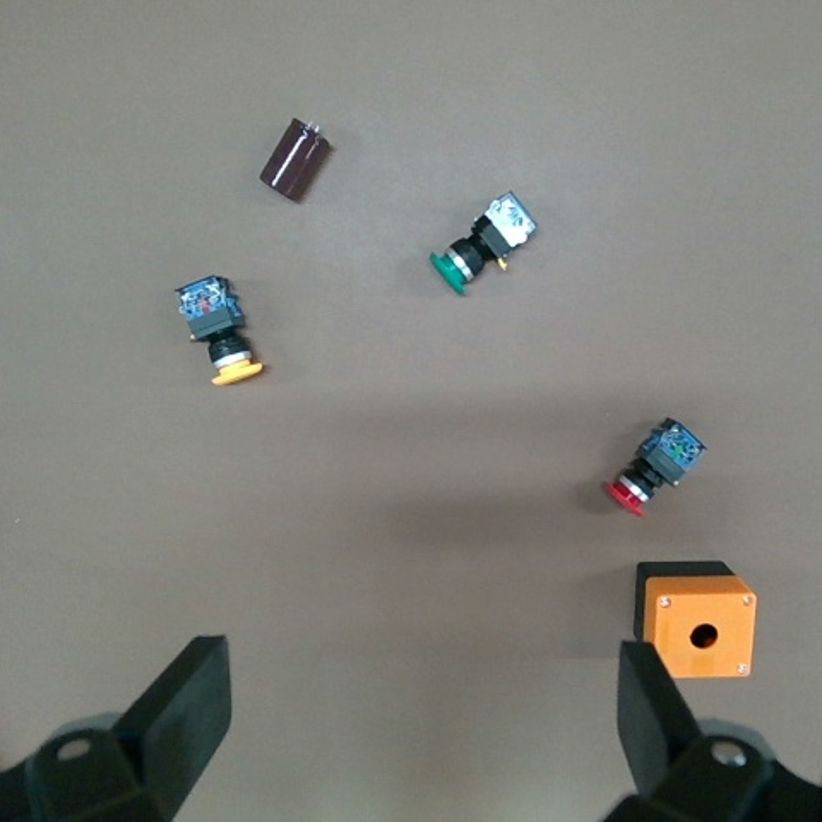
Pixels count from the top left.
the yellow button at pixel column 221, row 329 separation from fingertips: 39.7 cm
